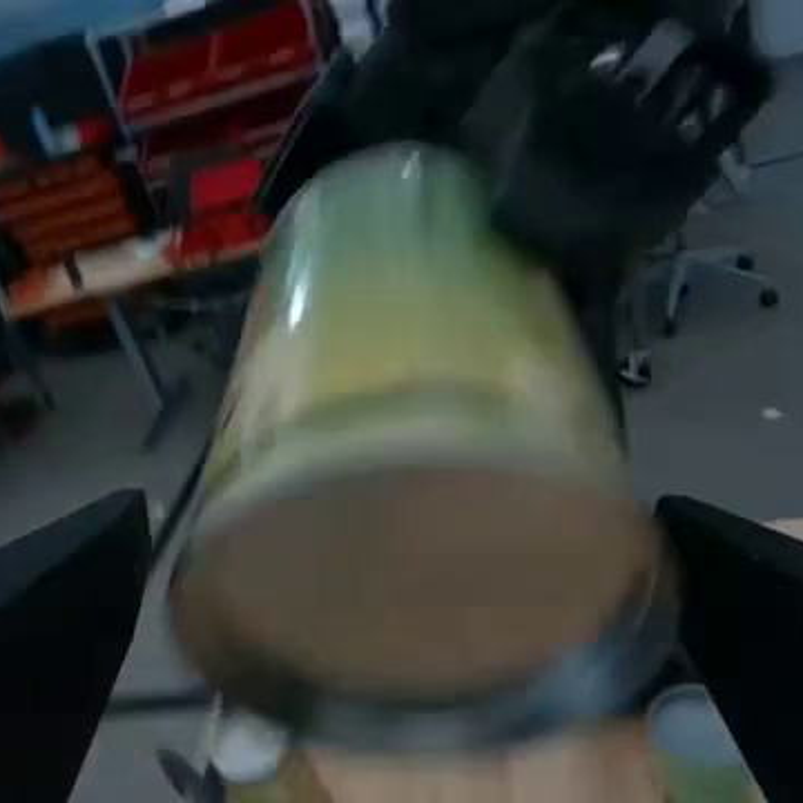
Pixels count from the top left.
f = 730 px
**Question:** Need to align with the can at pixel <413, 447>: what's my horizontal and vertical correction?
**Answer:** 0.1 inches left and 0.9 inches up.

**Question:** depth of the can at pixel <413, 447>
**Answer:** Approximately 3.4 inches.

